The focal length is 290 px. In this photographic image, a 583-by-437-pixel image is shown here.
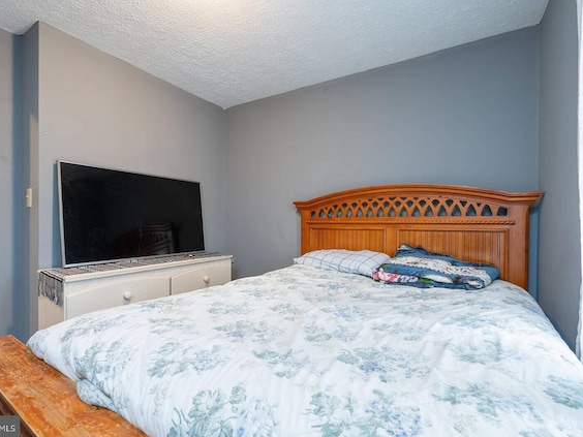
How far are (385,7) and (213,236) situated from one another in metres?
2.54

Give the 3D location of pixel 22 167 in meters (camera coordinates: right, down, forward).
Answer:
(-1.94, -0.36, 2.02)

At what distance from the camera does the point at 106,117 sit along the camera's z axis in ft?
7.44

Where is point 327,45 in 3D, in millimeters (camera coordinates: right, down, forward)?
(263, -1297, 2220)

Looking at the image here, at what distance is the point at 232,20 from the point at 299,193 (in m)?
1.54

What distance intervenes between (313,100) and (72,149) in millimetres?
2074

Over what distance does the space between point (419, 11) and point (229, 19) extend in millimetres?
1199

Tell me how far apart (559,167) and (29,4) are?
315cm

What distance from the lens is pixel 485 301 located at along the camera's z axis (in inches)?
55.2

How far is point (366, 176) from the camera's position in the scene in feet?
8.53

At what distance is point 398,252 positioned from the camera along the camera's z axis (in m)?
2.18

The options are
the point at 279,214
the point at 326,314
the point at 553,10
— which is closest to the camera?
the point at 326,314

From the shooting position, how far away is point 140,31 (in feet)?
6.60

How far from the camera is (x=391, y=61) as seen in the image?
2446mm

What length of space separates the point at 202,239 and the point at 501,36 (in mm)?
2970

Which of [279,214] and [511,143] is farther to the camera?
[279,214]

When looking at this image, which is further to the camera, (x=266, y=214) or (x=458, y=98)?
(x=266, y=214)

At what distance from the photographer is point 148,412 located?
68 cm

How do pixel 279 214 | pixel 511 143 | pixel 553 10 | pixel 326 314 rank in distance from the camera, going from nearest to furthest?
1. pixel 326 314
2. pixel 553 10
3. pixel 511 143
4. pixel 279 214

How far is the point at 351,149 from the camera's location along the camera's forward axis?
2667 mm

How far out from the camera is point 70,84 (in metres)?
2.05

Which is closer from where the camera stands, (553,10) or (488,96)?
(553,10)

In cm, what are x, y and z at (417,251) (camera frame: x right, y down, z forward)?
(89, 24, 214)
